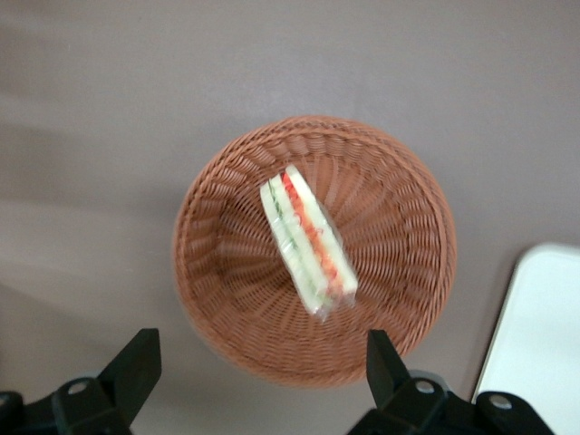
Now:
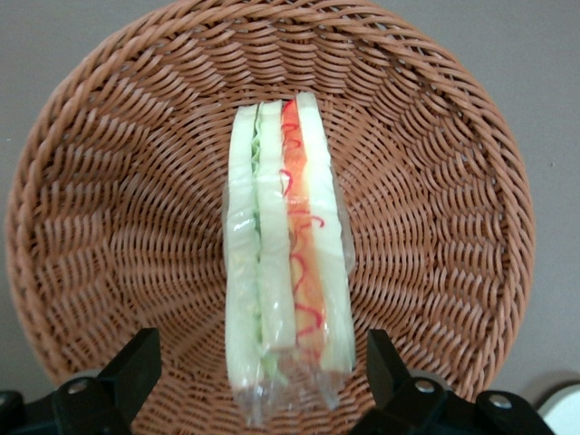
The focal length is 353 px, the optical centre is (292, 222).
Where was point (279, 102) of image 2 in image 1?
[279, 176]
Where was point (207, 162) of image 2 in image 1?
[255, 219]
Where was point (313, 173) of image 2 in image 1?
[309, 209]
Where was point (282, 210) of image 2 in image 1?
[302, 233]
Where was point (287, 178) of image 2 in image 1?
[298, 216]
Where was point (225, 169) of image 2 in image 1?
[265, 219]
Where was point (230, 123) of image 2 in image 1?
[258, 194]
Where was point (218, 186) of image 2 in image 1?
[266, 228]
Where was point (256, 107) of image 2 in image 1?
[268, 183]
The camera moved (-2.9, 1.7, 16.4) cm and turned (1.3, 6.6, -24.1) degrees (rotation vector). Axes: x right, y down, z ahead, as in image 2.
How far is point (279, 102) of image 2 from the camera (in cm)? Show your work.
Same point in image 1: (279, 176)
Lens distortion: small
With the camera's turn undone = (279, 176) rotated by (-1.3, -6.6, 24.1) degrees = (258, 174)
Shift in y = 174 - 102 = 72 px
Pixels from centre = 174 - 222 = -48 px
Depth = (focal length × move down - pixels from centre × move ahead) / shift = (353 × 1.7 - (-48) × 16.4) / 72 = (600.1 - (-787.2)) / 72 = 1387.3 / 72 = 19.3 cm
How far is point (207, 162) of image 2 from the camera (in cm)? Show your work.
Same point in image 1: (255, 219)
Lens distortion: small
With the camera's turn undone = (255, 219) rotated by (-1.3, -6.6, 24.1) degrees = (217, 203)
Shift in y = 203 - 162 = 41 px
Pixels from centre = 203 - 222 = -19 px
Depth = (focal length × move down - pixels from centre × move ahead) / shift = (353 × 1.7 - (-19) × 16.4) / 41 = (600.1 - (-311.6)) / 41 = 911.7 / 41 = 22.2 cm
